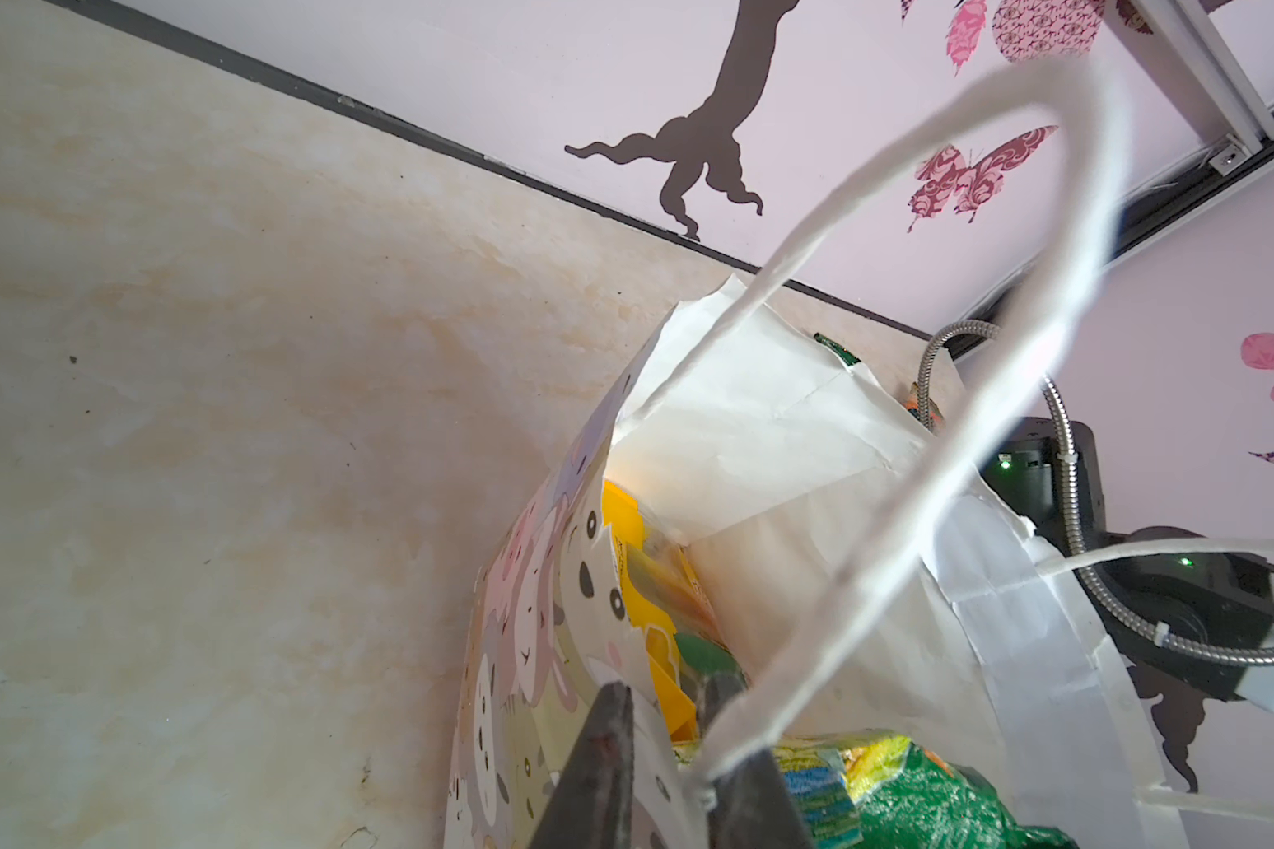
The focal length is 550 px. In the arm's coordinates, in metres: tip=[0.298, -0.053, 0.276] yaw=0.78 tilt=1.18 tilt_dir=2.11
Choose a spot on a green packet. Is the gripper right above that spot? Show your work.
Green packet: pixel (917, 836)
Going straight down, the gripper lands at: (533, 759)
Gap right in the image ≈ 0.111 m
Gap up in the image ≈ -0.014 m
Image right, in the arm's axes = (cos(yaw), sin(yaw)) = (cos(0.78), sin(0.78)) = (0.711, 0.703)
Image up, in the arm's axes = (-sin(yaw), cos(yaw)) = (-0.703, 0.711)
Move = gap right · image right + gap up · image up = 0.111 · (0.711, 0.703) + (-0.014) · (-0.703, 0.711) = (0.089, 0.068) m
Target = tip + move = (0.298, -0.053) + (0.089, 0.068) = (0.387, 0.015) m
Distance to move = √(0.089² + 0.068²) = 0.112 m
Lined up (within 0.02 m)? 0.112 ≥ 0.02, so no
